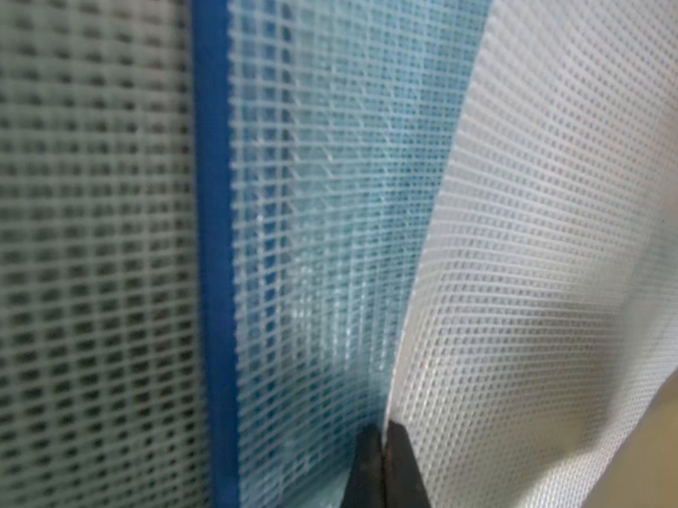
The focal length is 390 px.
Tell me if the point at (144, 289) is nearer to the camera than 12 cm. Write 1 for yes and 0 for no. 1
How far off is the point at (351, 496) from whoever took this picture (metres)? It's roughly 0.074 m from the lens.
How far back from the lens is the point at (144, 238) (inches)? Roughly 2.5 in.
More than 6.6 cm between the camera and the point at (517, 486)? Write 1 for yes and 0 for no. 1
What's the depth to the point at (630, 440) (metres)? The camera is 0.116 m from the point at (630, 440).
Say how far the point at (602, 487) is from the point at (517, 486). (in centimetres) Close to 3.1 cm.
